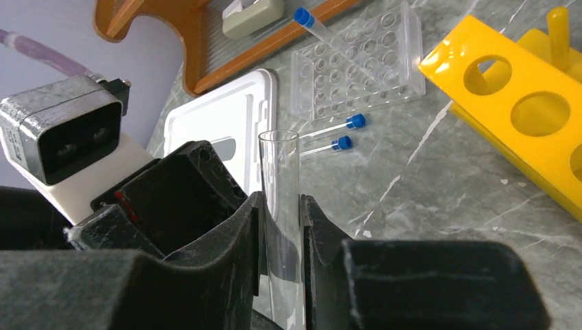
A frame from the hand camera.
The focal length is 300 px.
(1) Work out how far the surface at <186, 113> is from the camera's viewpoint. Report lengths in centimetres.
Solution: 53.3 centimetres
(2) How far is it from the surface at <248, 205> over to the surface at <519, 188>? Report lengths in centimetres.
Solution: 20.3 centimetres
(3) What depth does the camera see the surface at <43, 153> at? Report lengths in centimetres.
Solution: 13.1 centimetres
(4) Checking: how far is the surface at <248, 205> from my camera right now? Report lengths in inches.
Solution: 4.8 inches
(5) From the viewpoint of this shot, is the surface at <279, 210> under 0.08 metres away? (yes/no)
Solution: no
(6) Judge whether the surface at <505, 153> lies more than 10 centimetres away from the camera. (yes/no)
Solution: yes
